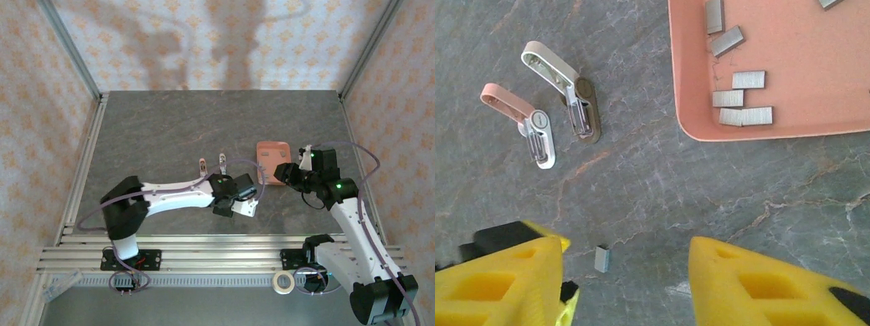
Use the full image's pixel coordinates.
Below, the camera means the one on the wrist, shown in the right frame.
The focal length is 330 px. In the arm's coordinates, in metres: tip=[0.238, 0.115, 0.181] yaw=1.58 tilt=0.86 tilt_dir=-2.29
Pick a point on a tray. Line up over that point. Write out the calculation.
Tray: pixel (789, 32)
Going straight down, the gripper lands at: (787, 194)
Offset right in the image ≈ 0.006 m
Offset up in the image ≈ 0.110 m
Image right, in the arm's axes = (cos(yaw), sin(yaw)) = (cos(1.58), sin(1.58)) = (-0.009, 1.000)
Image up, in the arm's axes = (-sin(yaw), cos(yaw)) = (-1.000, -0.009)
Move = offset right × image right + offset up × image up = 0.006 × (-0.009, 1.000) + 0.110 × (-1.000, -0.009) = (-0.110, 0.005) m
Goal = tip + move = (0.238, 0.115) + (-0.110, 0.005) = (0.128, 0.120) m
Length of the move = √((-0.110)² + 0.005²) = 0.110 m
Lined up before the move (within 0.02 m)? 0.110 ≥ 0.02, so no
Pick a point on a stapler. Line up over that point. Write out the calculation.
Stapler: pixel (519, 122)
Going straight down, the gripper lands at: (787, 194)
Offset right in the image ≈ -0.275 m
Offset up in the image ≈ 0.065 m
Image right, in the arm's axes = (cos(yaw), sin(yaw)) = (cos(1.58), sin(1.58)) = (-0.009, 1.000)
Image up, in the arm's axes = (-sin(yaw), cos(yaw)) = (-1.000, -0.009)
Move = offset right × image right + offset up × image up = -0.275 × (-0.009, 1.000) + 0.065 × (-1.000, -0.009) = (-0.063, -0.276) m
Goal = tip + move = (0.238, 0.115) + (-0.063, -0.276) = (0.175, -0.161) m
Length of the move = √((-0.063)² + (-0.276)²) = 0.283 m
Lined up before the move (within 0.02 m)? 0.283 ≥ 0.02, so no
